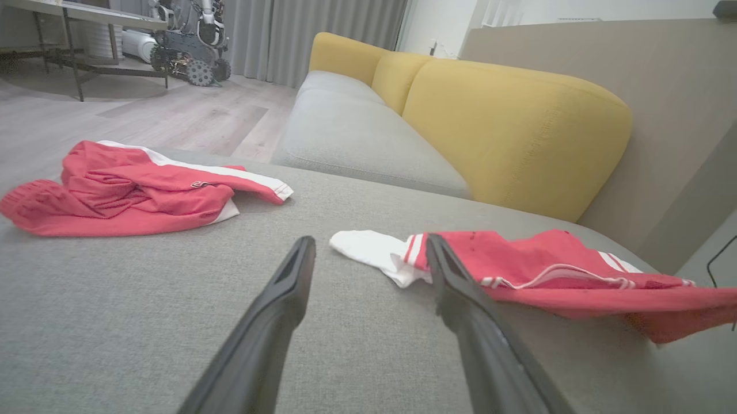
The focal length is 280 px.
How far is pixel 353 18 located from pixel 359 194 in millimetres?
3472

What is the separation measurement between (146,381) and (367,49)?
2.926 metres

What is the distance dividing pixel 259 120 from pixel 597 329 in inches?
81.77

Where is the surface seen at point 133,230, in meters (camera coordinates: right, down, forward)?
(-0.233, 0.010, 0.272)

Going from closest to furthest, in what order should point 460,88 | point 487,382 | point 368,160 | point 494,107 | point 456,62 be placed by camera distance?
point 487,382 → point 368,160 → point 494,107 → point 460,88 → point 456,62

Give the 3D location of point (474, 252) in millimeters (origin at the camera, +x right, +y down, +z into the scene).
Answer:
(125, 38, 332)

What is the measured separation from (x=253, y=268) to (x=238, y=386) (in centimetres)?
23.6

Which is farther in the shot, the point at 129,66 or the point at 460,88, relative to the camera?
the point at 129,66

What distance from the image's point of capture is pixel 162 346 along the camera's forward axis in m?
0.199

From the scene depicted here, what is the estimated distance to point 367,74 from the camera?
8.619 ft

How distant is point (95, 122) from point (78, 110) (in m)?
0.199

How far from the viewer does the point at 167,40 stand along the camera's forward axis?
232.7cm

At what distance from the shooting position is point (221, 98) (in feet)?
7.184

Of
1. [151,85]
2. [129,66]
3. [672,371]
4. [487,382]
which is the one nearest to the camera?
[487,382]

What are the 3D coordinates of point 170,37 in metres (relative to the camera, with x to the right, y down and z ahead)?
(-1.702, -1.569, 2.322)

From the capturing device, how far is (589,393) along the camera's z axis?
262 mm

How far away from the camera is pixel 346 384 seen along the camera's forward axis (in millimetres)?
214

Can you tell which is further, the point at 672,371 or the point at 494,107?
the point at 494,107

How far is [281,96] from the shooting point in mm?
2782

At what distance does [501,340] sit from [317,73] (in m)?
2.621

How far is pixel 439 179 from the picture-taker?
77.9cm

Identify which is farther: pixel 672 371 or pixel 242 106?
pixel 242 106

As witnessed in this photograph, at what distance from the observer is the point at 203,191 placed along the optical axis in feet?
1.039
